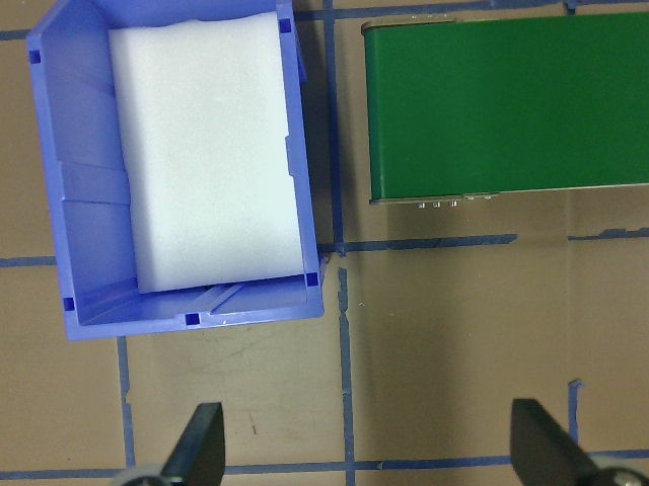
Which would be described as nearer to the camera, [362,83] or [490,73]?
[490,73]

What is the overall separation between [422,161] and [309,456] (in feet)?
1.096

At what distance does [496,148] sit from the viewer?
411mm

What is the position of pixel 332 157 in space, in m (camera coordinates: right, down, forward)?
(0.004, -0.089, 0.484)

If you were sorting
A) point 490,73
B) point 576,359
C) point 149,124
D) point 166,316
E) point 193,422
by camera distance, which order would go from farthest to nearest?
1. point 576,359
2. point 149,124
3. point 490,73
4. point 166,316
5. point 193,422

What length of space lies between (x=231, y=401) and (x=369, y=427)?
151 mm

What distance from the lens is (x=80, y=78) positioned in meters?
0.396

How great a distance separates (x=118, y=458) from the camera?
1.695 feet

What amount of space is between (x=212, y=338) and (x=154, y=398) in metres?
0.093

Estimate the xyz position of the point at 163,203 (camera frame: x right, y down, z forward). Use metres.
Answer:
(-0.159, -0.039, 0.453)

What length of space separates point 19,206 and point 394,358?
43.2 centimetres

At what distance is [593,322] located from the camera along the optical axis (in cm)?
48.7

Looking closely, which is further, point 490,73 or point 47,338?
point 47,338

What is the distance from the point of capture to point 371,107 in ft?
1.365

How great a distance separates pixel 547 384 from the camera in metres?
0.493

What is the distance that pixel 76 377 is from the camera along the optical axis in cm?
51.1

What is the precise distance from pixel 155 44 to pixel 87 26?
0.058 metres

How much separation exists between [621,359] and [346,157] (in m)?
0.356

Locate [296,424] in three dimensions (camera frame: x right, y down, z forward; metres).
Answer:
(-0.034, 0.196, 0.506)

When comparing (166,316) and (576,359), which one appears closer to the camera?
(166,316)

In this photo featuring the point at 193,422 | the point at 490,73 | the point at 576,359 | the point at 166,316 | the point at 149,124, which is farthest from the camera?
the point at 576,359

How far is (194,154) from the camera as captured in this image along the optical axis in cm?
45.0

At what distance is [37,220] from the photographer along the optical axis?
19.70 inches
